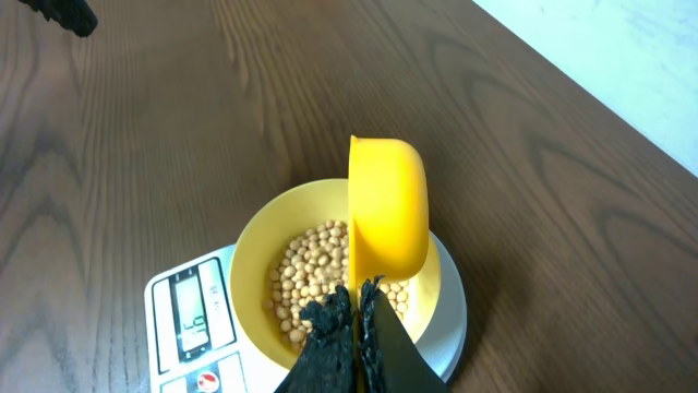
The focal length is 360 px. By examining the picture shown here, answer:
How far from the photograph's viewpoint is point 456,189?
1.075 feet

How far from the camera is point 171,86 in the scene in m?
0.423

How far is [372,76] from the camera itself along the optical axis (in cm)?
42.1

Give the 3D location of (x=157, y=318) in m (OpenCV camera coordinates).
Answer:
(-0.136, 0.090, 0.255)

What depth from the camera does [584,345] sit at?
250 mm

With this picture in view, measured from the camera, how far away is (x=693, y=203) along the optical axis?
0.311 meters

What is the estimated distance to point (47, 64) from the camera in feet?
1.496

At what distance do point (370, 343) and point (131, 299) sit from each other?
27.9 cm

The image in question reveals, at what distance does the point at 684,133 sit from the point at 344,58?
0.356 metres

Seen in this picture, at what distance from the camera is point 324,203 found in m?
0.246

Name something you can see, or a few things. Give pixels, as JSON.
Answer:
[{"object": "yellow scoop", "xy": [388, 202]}]

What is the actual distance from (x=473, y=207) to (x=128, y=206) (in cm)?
31.9

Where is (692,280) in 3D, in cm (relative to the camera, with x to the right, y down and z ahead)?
(27.0, 6.7, 27.3)

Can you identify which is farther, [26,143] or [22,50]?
[22,50]

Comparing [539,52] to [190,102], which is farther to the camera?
[539,52]

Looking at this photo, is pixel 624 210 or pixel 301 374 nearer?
pixel 301 374

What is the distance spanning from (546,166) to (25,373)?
18.10 inches

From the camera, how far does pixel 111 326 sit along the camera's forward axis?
0.878ft
